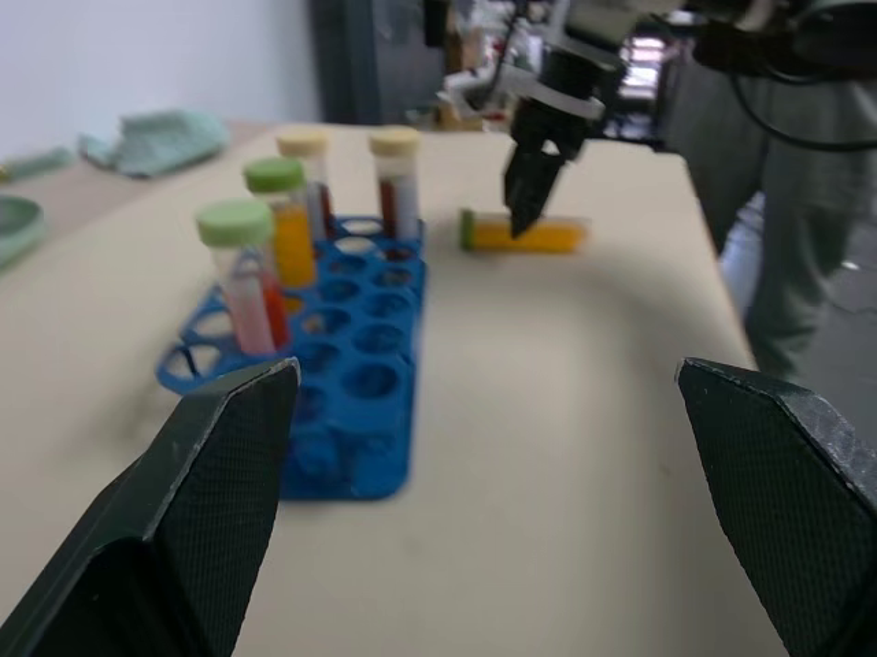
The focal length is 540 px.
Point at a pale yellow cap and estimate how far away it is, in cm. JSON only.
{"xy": [388, 143], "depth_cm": 35.6}
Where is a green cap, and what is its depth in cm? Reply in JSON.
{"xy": [229, 222], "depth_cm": 24.0}
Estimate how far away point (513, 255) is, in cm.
46.4
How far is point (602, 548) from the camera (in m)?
0.227
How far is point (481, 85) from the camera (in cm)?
41.3
